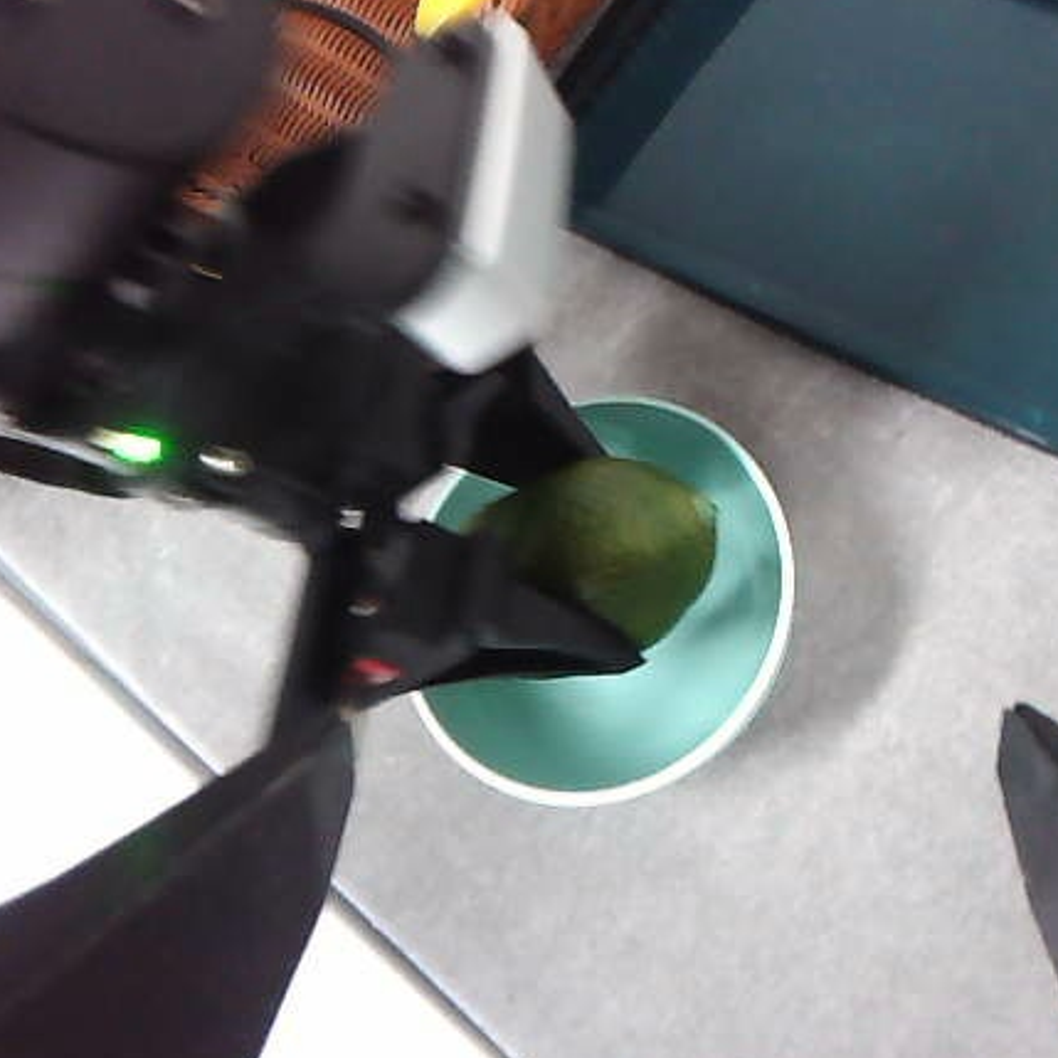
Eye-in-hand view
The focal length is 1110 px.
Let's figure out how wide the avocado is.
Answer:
About 2.1 inches.
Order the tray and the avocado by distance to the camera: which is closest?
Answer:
The avocado.
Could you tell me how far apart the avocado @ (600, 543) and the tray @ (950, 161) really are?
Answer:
About 8.5 inches.
